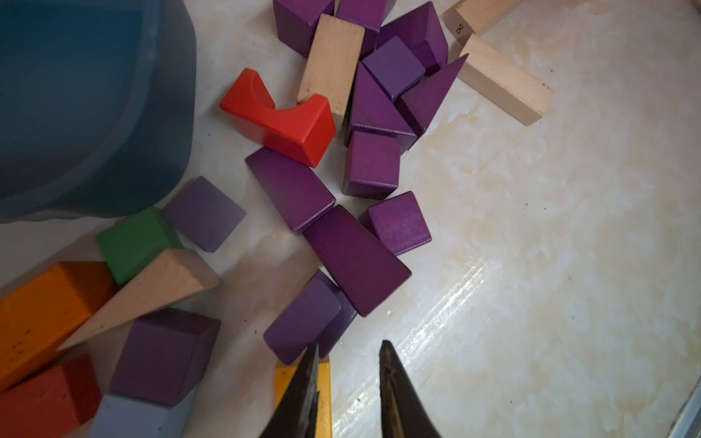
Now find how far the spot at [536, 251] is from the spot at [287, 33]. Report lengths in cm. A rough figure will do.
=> Somewhere around 23 centimeters.
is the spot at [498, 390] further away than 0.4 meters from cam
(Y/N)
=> N
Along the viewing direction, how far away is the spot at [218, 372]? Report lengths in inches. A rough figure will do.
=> I'd say 5 inches.
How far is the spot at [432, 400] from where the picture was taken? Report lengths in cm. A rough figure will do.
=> I'd say 15 centimeters.
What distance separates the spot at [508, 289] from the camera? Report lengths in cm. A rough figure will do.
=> 17 centimeters, roughly.
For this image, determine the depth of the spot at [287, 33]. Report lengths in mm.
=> It's about 167 millimeters away.
